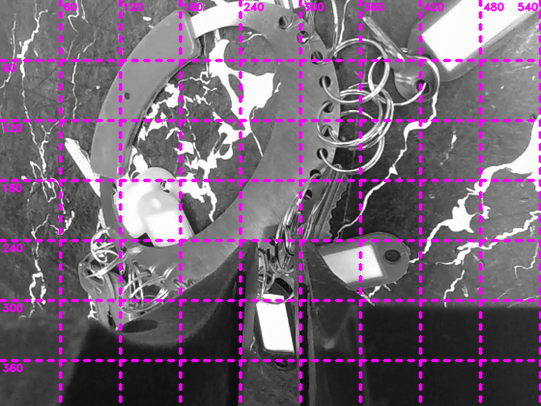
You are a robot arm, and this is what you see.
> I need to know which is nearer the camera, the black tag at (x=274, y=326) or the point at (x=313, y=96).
point at (x=313, y=96)
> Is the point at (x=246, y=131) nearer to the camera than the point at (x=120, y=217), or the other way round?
point at (x=246, y=131)
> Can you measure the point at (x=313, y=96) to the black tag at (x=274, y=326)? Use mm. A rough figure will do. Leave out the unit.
101
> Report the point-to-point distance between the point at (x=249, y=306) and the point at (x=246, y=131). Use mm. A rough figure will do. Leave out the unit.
65
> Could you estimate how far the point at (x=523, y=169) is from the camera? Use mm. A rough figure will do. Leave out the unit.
129
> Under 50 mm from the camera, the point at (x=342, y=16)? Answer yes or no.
No
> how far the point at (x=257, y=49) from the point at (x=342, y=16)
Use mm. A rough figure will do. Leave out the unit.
32
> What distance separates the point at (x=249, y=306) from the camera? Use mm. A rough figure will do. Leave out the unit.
145
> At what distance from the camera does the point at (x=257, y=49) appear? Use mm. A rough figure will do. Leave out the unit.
148
